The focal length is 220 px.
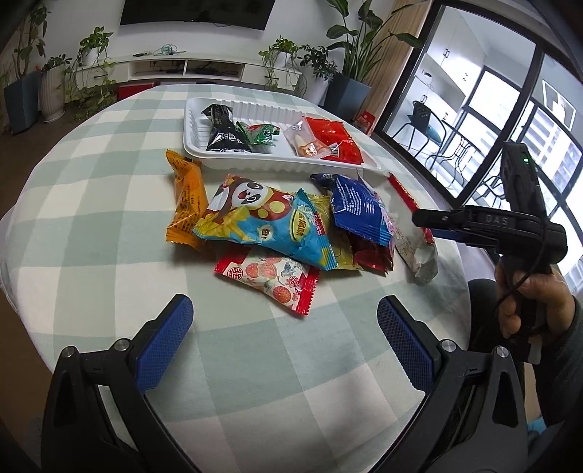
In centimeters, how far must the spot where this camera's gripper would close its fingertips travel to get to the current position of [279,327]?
3.0

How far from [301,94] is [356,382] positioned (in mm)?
2304

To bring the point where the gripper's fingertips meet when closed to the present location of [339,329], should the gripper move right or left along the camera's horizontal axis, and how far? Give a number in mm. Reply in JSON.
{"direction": "right", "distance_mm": 40}

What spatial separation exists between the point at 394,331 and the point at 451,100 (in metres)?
4.061

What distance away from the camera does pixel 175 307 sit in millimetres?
96

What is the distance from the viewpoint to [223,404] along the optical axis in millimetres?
96

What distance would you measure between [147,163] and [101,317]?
0.175 m

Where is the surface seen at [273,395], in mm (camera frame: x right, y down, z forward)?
(-6, 96, 108)

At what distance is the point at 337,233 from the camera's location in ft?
0.631

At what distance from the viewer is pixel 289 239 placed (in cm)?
15.3

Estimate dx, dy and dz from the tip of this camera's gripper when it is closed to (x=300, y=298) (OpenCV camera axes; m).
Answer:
(0.011, 0.010, 0.019)

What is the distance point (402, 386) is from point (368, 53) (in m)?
2.483

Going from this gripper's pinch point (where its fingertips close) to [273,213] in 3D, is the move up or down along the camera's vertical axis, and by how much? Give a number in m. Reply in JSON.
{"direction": "up", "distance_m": 0.048}

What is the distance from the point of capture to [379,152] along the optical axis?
18.41 inches

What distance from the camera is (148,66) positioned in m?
1.298

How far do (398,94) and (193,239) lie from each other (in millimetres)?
2950

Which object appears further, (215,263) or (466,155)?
(466,155)

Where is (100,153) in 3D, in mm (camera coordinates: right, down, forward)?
(-228, -99, 197)

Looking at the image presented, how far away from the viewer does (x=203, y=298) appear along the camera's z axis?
0.139 m

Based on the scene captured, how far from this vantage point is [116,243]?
13.9cm

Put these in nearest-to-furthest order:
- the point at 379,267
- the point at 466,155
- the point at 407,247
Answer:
the point at 379,267
the point at 407,247
the point at 466,155

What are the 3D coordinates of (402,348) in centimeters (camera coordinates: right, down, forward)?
(5.2, 5.0, 7.9)

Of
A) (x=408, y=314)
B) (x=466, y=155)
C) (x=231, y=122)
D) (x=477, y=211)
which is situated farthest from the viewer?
(x=466, y=155)

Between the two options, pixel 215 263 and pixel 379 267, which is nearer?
pixel 215 263

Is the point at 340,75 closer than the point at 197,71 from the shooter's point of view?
No

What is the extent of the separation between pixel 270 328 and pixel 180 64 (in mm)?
2272

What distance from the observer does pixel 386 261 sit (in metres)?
0.201
